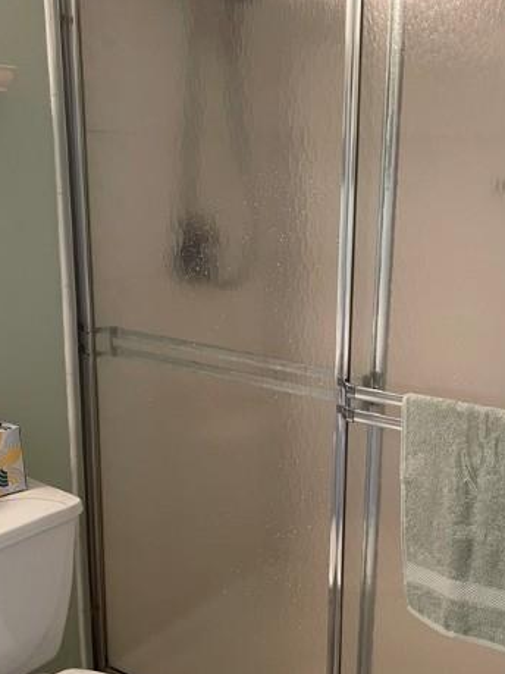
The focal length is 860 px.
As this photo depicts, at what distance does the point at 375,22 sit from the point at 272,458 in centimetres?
82

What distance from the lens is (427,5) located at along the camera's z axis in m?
1.36

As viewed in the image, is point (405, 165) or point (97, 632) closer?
point (405, 165)

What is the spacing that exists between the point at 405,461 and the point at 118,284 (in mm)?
797

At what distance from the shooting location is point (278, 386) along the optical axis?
5.48ft

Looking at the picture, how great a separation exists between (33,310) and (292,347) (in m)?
0.61

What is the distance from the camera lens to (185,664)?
1.99 meters

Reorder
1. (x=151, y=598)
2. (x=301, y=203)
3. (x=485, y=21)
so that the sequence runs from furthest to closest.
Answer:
(x=151, y=598)
(x=301, y=203)
(x=485, y=21)

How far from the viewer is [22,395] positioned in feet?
6.25

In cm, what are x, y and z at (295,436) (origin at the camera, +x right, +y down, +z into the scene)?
(8, 19, 167)

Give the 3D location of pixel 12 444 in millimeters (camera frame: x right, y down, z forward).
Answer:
(-475, 214, 1739)

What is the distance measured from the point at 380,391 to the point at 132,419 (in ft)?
2.19

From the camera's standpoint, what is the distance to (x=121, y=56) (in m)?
1.80

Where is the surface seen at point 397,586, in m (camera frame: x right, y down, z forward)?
(0.27, 0.46, 1.57)

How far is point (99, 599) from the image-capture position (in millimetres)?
2122

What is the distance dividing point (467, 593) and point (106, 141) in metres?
1.16

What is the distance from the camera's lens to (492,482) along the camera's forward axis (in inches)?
53.0

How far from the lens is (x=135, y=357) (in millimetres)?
1907

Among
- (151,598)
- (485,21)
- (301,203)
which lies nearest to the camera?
(485,21)

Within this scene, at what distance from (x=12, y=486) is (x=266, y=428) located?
1.70 ft

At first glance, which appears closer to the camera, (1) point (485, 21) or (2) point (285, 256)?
(1) point (485, 21)

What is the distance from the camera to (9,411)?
6.18ft

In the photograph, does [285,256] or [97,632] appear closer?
[285,256]
